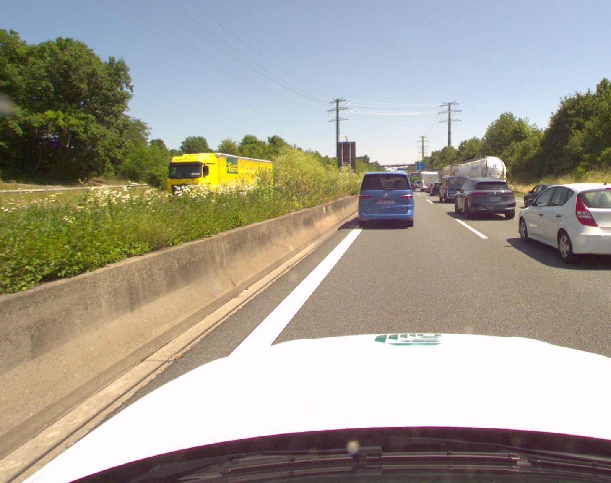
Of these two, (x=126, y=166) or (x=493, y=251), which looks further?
(x=126, y=166)

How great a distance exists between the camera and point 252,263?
7.16m

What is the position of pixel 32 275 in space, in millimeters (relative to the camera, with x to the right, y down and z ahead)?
(-1880, 199, 3558)

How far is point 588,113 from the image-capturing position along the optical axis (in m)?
41.1

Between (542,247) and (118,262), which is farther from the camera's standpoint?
(542,247)

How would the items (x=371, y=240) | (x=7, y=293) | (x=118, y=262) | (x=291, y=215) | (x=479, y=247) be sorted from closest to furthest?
1. (x=7, y=293)
2. (x=118, y=262)
3. (x=479, y=247)
4. (x=291, y=215)
5. (x=371, y=240)

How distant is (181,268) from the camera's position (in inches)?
204

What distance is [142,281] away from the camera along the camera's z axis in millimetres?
4548

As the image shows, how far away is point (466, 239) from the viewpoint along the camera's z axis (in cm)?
1002

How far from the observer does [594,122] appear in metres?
41.2

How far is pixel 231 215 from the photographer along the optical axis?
7.01m

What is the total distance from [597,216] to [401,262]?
3.56m

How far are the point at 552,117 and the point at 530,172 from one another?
9.79m

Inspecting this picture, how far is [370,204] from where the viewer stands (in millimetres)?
13034

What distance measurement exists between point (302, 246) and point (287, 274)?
293 cm

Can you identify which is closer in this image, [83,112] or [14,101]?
[83,112]

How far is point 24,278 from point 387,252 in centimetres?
645

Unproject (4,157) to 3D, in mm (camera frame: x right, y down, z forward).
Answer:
(-37960, -11552, 63150)

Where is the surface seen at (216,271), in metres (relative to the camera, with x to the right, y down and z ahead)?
(-1.09, 0.36, 5.96)

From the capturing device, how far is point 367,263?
302 inches

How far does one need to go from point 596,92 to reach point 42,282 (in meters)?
56.7

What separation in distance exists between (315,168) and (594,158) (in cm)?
3747

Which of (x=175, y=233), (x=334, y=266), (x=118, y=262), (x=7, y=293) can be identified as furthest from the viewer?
(x=334, y=266)
